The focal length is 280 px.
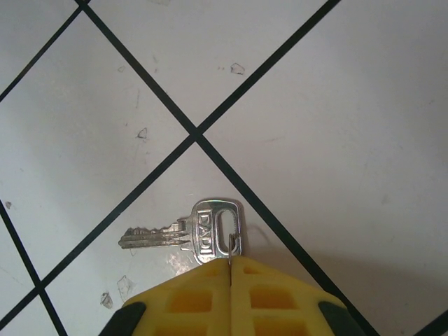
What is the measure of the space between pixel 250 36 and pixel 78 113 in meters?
0.09

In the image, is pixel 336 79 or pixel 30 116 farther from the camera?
pixel 30 116

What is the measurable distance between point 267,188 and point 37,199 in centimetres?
11.1

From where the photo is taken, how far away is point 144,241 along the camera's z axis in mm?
113

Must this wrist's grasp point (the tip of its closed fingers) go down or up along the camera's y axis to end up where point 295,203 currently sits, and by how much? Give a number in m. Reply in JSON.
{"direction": "up", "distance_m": 0.023}

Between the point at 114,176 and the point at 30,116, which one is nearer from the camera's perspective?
the point at 114,176

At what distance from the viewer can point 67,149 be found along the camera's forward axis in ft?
0.43

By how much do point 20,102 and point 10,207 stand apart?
56mm

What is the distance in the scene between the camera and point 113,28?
13.4cm

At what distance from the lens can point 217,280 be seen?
7.3 centimetres

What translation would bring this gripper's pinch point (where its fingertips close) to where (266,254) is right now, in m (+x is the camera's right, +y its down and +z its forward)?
(0.013, -0.005, 0.005)

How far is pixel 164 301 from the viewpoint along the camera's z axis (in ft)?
0.21

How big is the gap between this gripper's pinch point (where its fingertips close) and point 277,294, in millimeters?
26

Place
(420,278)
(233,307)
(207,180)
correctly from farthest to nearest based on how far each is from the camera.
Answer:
(207,180), (420,278), (233,307)

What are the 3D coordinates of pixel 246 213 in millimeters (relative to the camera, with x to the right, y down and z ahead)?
(8, 16, 102)

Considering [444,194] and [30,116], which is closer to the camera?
[444,194]

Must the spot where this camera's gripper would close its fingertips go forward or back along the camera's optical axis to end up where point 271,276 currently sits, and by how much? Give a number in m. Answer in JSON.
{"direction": "back", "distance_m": 0.018}

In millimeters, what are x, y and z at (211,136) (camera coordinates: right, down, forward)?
(-5, -14, 111)

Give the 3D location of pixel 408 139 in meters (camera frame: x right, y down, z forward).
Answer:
(0.061, -0.010, 0.090)

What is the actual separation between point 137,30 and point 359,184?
0.12 m

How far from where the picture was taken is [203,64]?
117mm

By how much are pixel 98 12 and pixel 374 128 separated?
14.0cm

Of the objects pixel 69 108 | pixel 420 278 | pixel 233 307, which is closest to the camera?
pixel 233 307

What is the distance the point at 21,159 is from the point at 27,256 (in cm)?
4.8

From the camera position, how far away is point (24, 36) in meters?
0.15

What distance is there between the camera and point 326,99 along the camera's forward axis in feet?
0.33

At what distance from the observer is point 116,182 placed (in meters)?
0.12
